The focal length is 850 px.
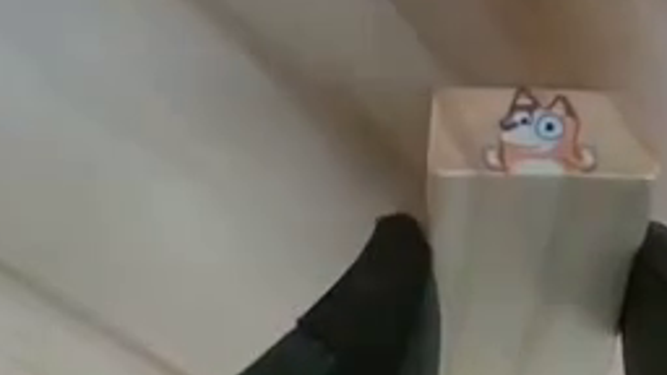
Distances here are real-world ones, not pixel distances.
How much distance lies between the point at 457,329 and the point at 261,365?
40 millimetres

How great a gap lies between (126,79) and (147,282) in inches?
1.56

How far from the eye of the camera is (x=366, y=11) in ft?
0.335

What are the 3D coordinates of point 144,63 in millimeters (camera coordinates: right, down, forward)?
(-24, -16, 111)

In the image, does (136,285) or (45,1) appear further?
(136,285)

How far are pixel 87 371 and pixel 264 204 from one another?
0.179ft

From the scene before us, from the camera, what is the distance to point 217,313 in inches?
5.69

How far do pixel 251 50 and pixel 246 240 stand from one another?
35 millimetres

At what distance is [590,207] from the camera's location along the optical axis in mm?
90

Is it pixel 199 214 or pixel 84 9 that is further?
pixel 199 214

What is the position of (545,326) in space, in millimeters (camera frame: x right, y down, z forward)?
(26, 17, 103)

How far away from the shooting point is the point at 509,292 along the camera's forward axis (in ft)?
0.327

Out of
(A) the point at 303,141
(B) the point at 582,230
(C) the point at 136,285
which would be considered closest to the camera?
(B) the point at 582,230

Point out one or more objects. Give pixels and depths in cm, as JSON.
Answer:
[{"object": "block", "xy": [532, 238], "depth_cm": 9.4}]

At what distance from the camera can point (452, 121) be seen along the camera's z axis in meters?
0.098

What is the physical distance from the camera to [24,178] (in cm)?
12.7

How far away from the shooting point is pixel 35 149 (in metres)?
0.123

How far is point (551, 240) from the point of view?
93 millimetres
